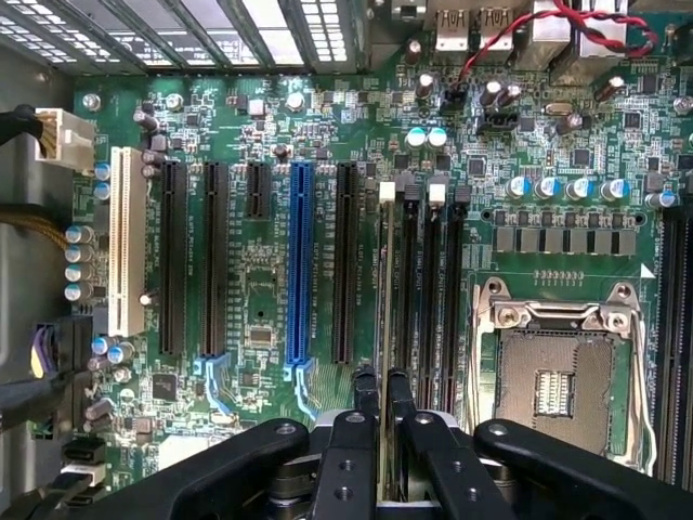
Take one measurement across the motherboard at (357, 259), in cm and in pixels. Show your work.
Physical size ~ 26.3 cm
Opposite edges: (94, 267), (662, 250)
Apparent size = sqrt((662 - 94)**2 + (267 - 250)**2) = 568 px
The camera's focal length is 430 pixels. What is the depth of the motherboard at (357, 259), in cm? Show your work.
Distance from the camera = focal length * physical size / apparent size = 430 * 26.3 / 568 = 19.9 cm
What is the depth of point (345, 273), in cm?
19.1
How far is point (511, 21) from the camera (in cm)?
17.4
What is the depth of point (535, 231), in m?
0.185
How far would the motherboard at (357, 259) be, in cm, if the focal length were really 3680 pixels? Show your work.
Distance from the camera = focal length * physical size / apparent size = 3680 * 26.3 / 568 = 170.4 cm
